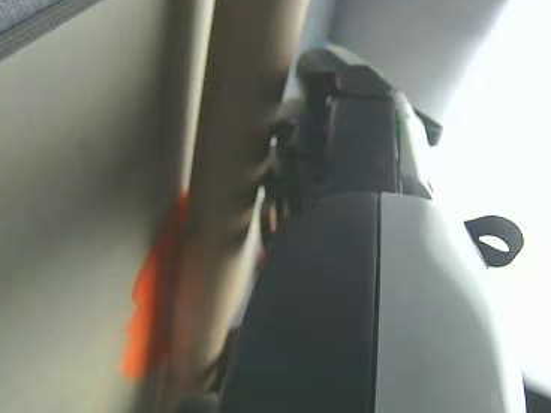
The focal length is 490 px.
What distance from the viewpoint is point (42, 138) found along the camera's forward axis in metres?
0.11

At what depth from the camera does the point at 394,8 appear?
1.039 feet

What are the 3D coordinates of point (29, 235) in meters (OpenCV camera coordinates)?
(-0.059, 0.007, 0.119)

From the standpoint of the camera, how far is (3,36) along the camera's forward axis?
0.10 metres

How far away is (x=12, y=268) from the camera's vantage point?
4.64 inches

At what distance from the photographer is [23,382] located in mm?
139

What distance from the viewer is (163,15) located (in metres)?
0.14

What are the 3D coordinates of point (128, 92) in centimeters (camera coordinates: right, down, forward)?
(-4.0, -3.1, 13.7)

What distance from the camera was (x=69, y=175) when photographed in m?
0.13

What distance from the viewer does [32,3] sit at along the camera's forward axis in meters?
0.10

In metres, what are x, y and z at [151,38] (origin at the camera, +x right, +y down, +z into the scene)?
(-0.033, -0.045, 0.138)

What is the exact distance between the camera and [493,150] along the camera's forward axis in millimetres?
356
